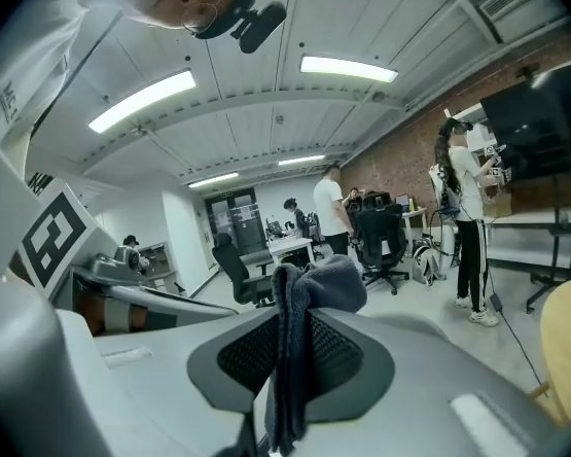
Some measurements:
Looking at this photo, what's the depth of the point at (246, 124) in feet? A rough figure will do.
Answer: roughly 8 feet
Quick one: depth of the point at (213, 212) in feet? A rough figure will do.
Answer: roughly 16 feet
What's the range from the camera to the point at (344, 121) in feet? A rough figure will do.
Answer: roughly 9 feet
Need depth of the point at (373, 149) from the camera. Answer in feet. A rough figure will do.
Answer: roughly 11 feet
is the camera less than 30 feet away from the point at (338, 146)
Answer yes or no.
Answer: yes
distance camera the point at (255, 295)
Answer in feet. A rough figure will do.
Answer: roughly 5 feet
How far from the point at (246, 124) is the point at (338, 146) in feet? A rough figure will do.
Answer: roughly 9 feet
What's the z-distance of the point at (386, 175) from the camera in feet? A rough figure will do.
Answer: roughly 10 feet
